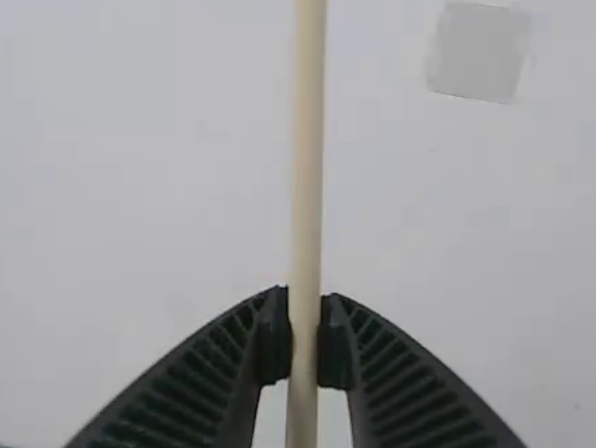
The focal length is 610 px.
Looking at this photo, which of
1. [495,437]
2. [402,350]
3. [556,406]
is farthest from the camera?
[556,406]

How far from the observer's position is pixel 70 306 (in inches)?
20.14

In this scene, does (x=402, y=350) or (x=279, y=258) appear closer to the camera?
(x=402, y=350)

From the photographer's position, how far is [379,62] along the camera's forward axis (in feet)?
1.273

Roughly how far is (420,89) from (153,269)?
245 millimetres

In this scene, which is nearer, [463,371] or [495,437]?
[495,437]

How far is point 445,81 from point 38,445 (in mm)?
460

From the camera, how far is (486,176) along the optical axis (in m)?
0.392

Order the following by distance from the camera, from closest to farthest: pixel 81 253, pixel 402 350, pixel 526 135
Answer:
pixel 402 350 < pixel 526 135 < pixel 81 253

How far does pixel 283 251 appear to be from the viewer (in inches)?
17.70

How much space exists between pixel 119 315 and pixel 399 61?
0.296 meters

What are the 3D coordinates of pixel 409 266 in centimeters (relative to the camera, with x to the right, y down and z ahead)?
(7.8, 3.0, 42.6)

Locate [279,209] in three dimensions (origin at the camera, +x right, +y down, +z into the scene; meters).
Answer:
(-0.013, -0.010, 0.440)

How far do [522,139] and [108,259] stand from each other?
1.054 feet

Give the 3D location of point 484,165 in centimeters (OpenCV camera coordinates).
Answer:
(12.3, -3.8, 39.0)

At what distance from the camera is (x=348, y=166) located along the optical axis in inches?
16.37

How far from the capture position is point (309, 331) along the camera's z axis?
0.120 m

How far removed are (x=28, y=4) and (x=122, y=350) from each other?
26.9cm

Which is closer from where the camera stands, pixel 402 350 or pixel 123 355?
pixel 402 350

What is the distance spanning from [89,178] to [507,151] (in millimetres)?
305

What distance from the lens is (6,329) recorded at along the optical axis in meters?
0.535

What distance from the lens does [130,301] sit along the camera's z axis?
0.496 meters

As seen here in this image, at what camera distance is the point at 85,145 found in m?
0.464
